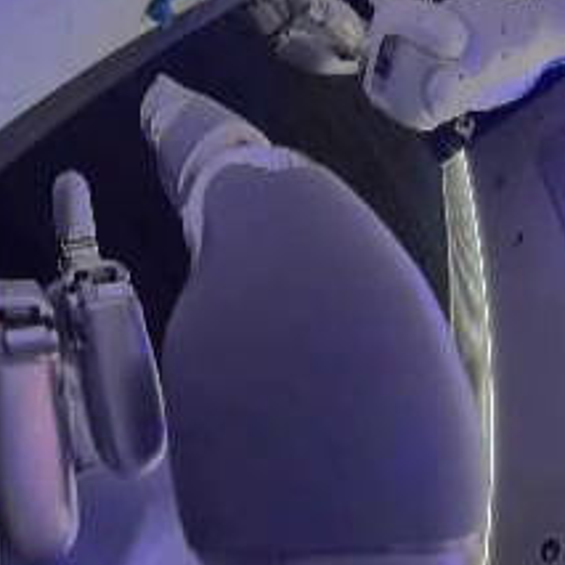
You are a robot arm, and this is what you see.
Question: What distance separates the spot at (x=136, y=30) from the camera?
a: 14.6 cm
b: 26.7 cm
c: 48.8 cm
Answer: b

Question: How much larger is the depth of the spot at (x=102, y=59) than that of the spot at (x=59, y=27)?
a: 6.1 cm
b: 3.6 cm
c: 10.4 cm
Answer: c

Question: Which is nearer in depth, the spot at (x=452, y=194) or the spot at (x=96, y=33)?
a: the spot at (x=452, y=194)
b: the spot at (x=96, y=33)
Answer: b

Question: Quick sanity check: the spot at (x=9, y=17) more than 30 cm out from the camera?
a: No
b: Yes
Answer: a

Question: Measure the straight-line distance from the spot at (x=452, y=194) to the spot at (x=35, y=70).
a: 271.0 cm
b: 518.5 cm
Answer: a

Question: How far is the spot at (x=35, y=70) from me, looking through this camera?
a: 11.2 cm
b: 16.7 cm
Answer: b

